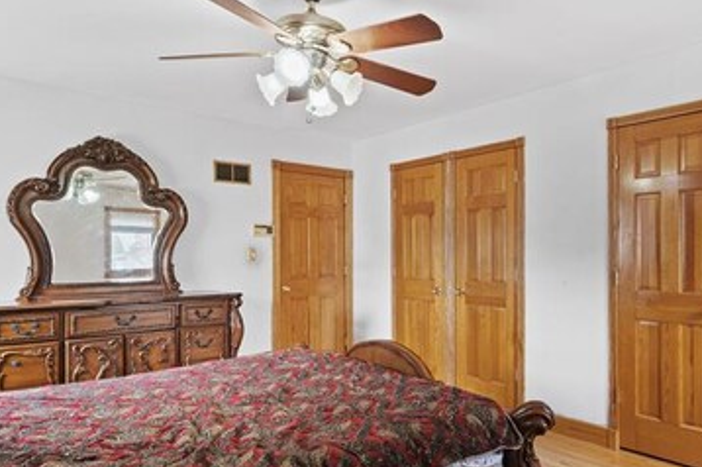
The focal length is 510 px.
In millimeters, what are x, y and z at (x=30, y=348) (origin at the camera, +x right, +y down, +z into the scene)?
(-1905, 704, 3267)

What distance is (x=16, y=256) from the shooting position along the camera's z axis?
366 cm

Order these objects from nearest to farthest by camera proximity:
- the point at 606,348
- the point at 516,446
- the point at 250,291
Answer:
the point at 516,446 < the point at 606,348 < the point at 250,291

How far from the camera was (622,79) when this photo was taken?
10.4 feet

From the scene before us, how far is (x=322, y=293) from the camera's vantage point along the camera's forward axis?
5.06 m

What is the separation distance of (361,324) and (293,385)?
307 centimetres

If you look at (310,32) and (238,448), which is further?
(310,32)

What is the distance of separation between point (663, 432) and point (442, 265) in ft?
6.89

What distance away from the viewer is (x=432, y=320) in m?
4.52

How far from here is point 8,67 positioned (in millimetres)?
3492

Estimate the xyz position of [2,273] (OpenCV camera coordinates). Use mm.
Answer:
(-2253, 279, 3604)

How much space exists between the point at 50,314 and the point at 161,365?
774mm

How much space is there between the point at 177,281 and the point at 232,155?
117cm

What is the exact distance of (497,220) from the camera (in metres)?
3.98

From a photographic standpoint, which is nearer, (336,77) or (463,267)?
(336,77)

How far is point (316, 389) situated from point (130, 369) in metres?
2.03

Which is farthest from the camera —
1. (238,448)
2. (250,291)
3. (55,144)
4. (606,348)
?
(250,291)

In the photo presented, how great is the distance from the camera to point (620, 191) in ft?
10.4

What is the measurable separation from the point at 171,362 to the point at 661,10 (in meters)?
3.68

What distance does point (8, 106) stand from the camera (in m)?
3.68

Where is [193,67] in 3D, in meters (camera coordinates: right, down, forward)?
(-0.96, -1.02, 3.38)

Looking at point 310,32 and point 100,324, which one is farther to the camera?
point 100,324

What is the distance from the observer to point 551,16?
2.53 m
